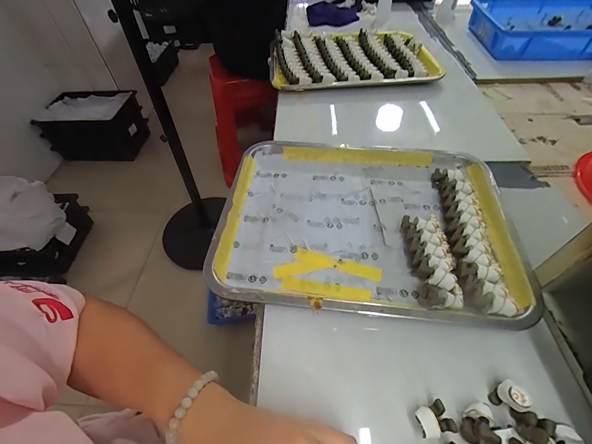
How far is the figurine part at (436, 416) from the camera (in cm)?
24.4
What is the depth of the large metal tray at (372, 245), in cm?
37.4
